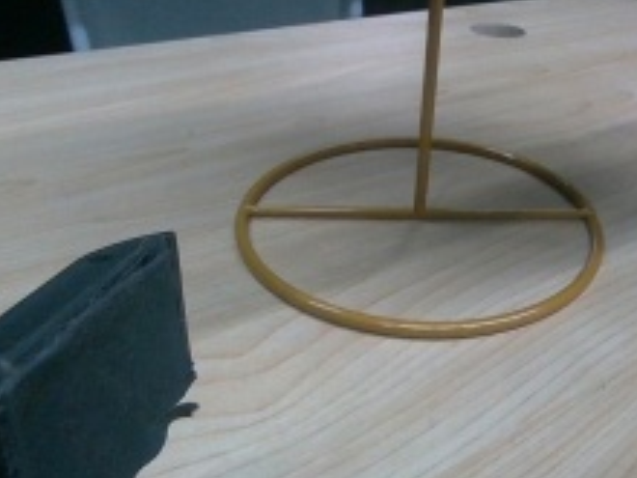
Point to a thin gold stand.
(427, 224)

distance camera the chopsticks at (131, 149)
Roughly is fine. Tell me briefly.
I can't see the chopsticks here.

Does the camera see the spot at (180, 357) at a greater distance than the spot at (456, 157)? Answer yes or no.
No.

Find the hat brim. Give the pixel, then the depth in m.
No hat brim in view, so I can't say.

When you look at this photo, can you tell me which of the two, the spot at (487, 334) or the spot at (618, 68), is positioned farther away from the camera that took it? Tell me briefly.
Looks like the spot at (618, 68).

